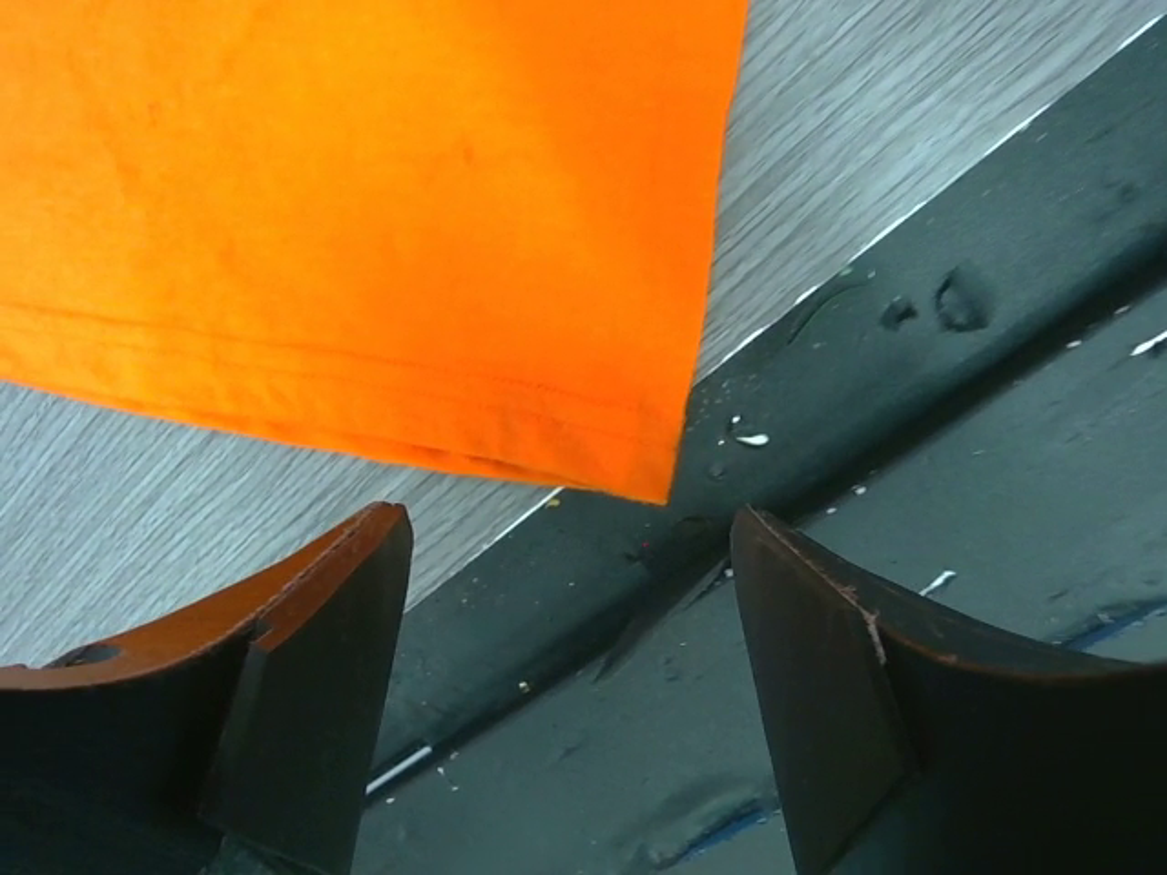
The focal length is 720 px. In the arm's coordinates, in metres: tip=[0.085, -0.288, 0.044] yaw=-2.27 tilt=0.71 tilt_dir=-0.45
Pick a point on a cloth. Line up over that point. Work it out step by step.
Cloth: at (378, 228)
Spot straight below the gripper: (589, 499)
Error right in the image ≈ -0.054 m
Error up in the image ≈ 0.064 m
Image right, in the arm's axes = (cos(yaw), sin(yaw)) = (cos(-2.27), sin(-2.27)) = (-0.644, -0.765)
Image up, in the arm's axes = (-sin(yaw), cos(yaw)) = (0.765, -0.644)
Move = error right * image right + error up * image up = -0.054 * (-0.644, -0.765) + 0.064 * (0.765, -0.644) = (0.084, 0.000) m
New position = tip + move = (0.085, -0.288) + (0.084, 0.000) = (0.169, -0.288) m
Distance to move = sqrt(0.084^2 + 0.000^2) = 0.084 m
Lined up before the move (within 0.02 m)? 0.084 >= 0.02, so no
